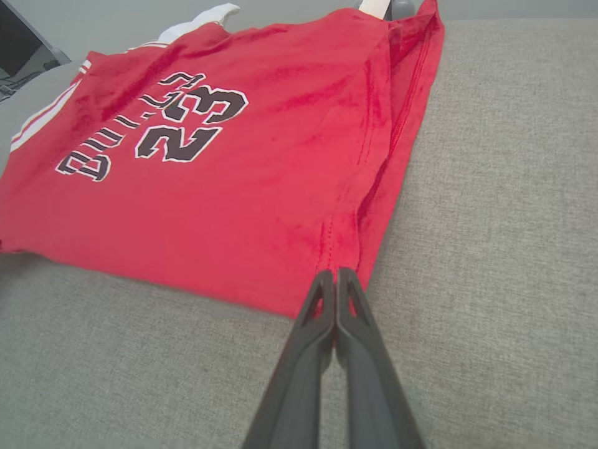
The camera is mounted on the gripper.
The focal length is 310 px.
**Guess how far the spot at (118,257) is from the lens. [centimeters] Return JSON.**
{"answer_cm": 22.1}

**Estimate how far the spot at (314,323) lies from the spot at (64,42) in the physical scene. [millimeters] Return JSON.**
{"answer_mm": 1239}

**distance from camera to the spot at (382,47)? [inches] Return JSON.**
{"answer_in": 9.2}

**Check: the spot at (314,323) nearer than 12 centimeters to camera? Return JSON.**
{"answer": true}

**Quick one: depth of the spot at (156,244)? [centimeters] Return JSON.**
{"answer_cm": 21.6}

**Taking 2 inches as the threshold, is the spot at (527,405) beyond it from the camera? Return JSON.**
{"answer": true}

